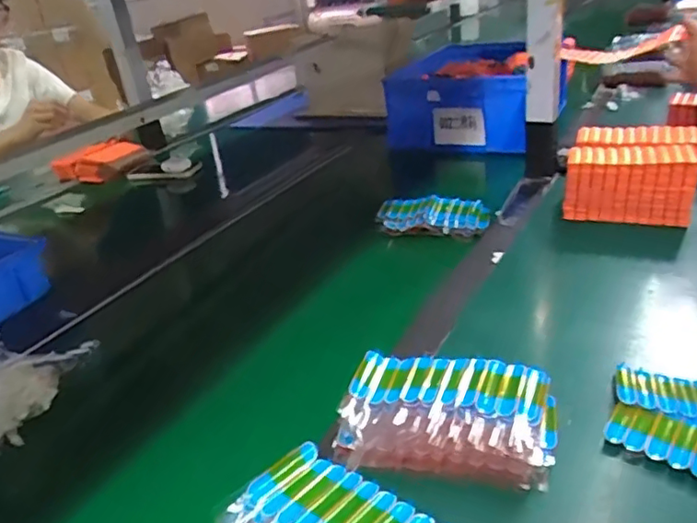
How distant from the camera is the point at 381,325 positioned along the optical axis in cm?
81.0

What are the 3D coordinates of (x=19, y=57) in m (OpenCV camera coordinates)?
(-0.910, -0.565, 1.606)

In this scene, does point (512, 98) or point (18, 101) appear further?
point (18, 101)

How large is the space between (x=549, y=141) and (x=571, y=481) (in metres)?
0.670

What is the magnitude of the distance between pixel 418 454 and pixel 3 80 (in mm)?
1605

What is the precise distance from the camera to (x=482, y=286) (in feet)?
2.541

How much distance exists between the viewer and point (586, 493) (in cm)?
43.1

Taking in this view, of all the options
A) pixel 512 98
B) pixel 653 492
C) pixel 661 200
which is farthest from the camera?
pixel 512 98

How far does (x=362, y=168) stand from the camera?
1.295 meters

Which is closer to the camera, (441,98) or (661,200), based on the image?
(661,200)

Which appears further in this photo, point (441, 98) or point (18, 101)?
point (18, 101)

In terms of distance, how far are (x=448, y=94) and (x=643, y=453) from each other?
80.6 cm

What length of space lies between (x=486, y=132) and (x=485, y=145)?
0.025 metres

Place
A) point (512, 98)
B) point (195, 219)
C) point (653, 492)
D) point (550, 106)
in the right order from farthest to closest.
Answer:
point (195, 219)
point (512, 98)
point (550, 106)
point (653, 492)

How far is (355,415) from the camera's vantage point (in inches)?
18.26

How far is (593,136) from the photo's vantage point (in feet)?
2.889

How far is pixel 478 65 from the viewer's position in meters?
1.246

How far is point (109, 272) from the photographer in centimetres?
151.8

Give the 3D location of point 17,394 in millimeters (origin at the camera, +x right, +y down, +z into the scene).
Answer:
(-319, 128, 558)

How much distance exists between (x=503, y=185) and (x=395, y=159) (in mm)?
235

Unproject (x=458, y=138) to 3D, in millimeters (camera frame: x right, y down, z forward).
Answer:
(219, -243, 1148)

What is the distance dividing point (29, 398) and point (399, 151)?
854 mm

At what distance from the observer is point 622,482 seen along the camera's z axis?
436 mm
